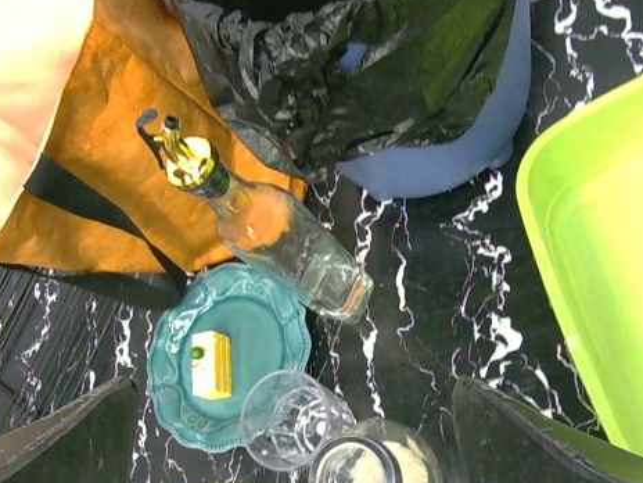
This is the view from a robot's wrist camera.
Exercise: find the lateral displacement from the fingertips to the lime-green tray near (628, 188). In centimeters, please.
right by 28.2
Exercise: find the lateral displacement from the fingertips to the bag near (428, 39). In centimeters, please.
right by 7.9
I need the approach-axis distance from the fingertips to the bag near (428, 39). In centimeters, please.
26.0
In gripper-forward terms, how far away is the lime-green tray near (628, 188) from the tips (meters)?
0.303
